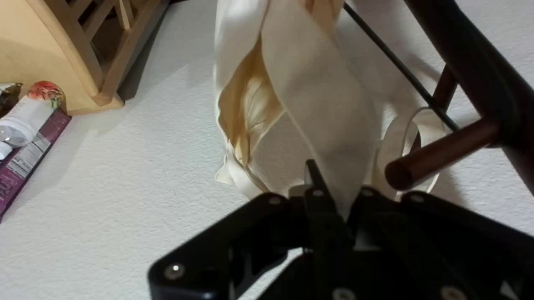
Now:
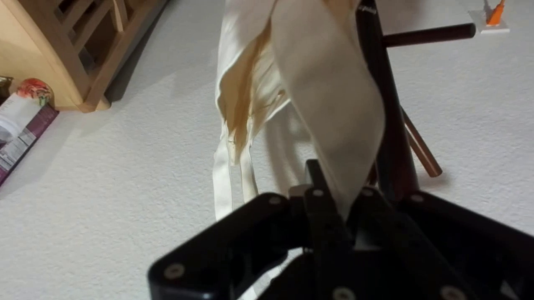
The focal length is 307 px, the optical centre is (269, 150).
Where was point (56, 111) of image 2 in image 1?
[69, 116]
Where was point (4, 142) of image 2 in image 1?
[18, 146]
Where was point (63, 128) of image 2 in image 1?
[78, 131]
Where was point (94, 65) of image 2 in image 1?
[105, 61]
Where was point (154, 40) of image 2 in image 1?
[160, 40]
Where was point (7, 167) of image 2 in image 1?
[23, 174]
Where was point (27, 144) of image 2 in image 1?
[42, 150]
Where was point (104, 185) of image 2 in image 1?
[129, 177]
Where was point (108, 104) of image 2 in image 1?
[122, 102]
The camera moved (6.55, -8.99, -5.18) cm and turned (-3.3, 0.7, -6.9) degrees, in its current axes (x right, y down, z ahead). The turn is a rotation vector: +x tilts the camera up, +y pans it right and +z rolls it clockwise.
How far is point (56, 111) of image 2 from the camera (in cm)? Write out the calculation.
Same point in image 1: (69, 116)
Lens distortion: small
Corrected for the turn = (69, 116) rotated by (3.3, -0.7, 6.9) degrees = (68, 73)
Parallax in y = 73 - 111 = -38 px
Pixels from centre = 73 - 150 = -77 px
Depth = (focal length * move down - pixels from centre * move ahead) / parallax = (307 * (-8.99) - (-77) * (-5.18)) / (-38) = (-2759.93 - 398.86) / (-38) = -3158.79 / (-38) = 83.1 cm
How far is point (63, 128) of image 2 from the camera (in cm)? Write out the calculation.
Same point in image 1: (78, 131)
Lens distortion: small
Corrected for the turn = (78, 131) rotated by (3.3, -0.7, 6.9) degrees = (76, 90)
Parallax in y = 90 - 128 = -38 px
Pixels from centre = 90 - 150 = -60 px
Depth = (focal length * move down - pixels from centre * move ahead) / parallax = (307 * (-8.99) - (-60) * (-5.18)) / (-38) = (-2759.93 - 310.8) / (-38) = -3070.73 / (-38) = 80.8 cm
